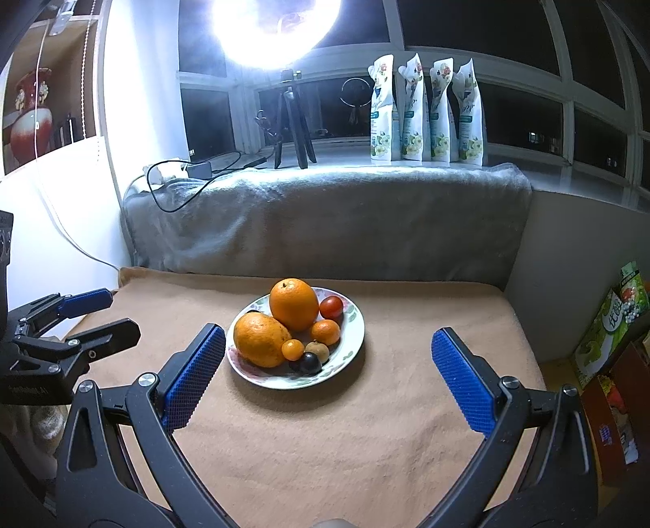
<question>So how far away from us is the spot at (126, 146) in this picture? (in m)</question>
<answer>0.451</answer>
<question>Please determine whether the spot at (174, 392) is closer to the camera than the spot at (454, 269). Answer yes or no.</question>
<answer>yes</answer>
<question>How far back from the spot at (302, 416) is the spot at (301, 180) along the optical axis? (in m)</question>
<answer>0.127</answer>
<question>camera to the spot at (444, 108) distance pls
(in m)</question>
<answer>0.382</answer>
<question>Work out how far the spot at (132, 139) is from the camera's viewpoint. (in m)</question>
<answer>0.463</answer>
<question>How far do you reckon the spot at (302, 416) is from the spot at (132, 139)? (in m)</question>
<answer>0.734</answer>
